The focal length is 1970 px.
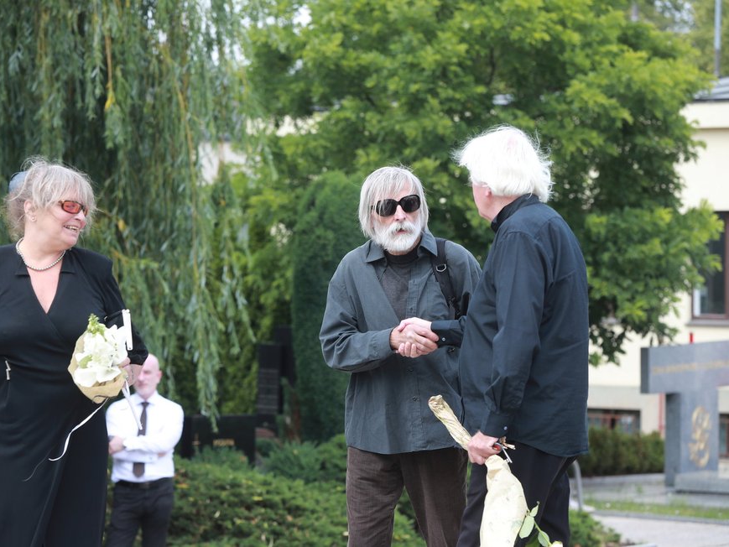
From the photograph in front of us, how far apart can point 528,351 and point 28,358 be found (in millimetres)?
1870

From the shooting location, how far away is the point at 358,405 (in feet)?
25.9

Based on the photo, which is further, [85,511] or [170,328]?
[170,328]

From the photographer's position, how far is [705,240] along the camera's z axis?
84.6ft

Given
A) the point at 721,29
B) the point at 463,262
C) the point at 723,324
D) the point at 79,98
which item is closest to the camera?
the point at 463,262

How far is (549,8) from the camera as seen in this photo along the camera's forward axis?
79.6ft

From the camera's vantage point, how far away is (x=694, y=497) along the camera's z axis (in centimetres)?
2353

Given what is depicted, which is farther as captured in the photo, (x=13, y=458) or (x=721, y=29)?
(x=721, y=29)

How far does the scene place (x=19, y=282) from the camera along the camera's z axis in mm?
7163

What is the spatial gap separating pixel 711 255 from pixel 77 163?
46.2 feet

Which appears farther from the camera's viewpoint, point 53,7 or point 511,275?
point 53,7

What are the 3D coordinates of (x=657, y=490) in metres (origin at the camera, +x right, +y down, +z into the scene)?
(3.79, 2.81, 25.58)

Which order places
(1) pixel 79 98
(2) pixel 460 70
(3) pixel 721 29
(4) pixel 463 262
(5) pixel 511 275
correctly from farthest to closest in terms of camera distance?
1. (3) pixel 721 29
2. (2) pixel 460 70
3. (1) pixel 79 98
4. (4) pixel 463 262
5. (5) pixel 511 275

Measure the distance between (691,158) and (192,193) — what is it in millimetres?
13492

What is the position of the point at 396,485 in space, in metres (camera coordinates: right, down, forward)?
(0.13, 0.85, 7.93)

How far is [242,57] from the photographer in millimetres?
15536

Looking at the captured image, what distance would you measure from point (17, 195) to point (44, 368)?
0.69m

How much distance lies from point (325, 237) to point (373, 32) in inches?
278

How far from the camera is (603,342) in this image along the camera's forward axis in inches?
1060

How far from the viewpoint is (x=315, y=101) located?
26.7 metres

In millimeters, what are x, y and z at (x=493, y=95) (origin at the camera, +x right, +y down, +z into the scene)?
(1667, -2300, 25452)

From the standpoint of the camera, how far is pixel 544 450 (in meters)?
6.62

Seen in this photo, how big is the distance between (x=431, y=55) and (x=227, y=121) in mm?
8644
